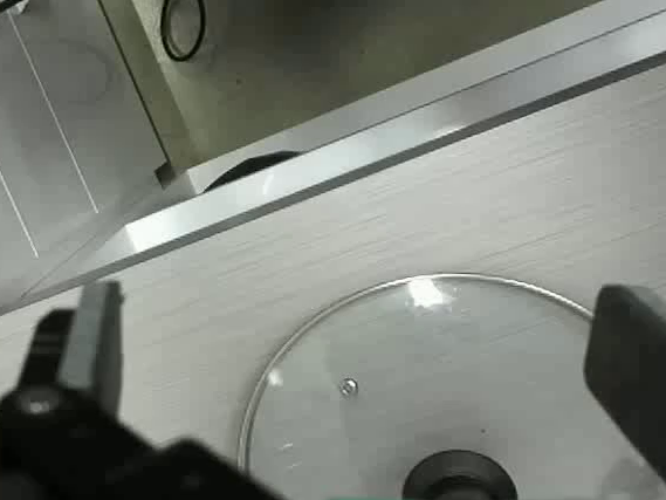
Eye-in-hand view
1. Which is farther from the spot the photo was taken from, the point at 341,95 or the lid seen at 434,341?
the point at 341,95
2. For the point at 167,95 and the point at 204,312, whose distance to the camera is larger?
the point at 167,95
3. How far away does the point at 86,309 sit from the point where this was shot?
about 0.140 m
